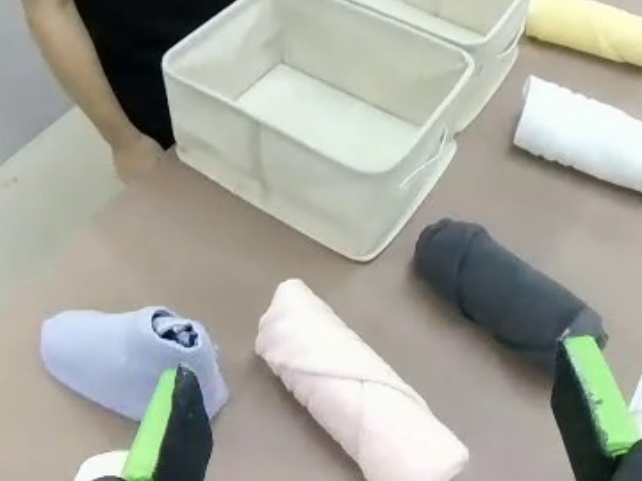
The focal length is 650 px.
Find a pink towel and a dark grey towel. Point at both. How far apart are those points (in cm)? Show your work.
Pink towel: pixel (366, 407), depth ≈ 50.1 cm
Dark grey towel: pixel (496, 291), depth ≈ 58.0 cm
Difference across the image ≈ 15.1 cm
Depth difference = 58.0 − 50.1 = 7.9 cm
Total distance = √(difference across the image² + depth difference²) = √(15.1² + 7.9²) = 17.0 cm
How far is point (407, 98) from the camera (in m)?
0.773
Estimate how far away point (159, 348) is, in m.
0.423
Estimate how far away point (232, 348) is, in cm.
61.1
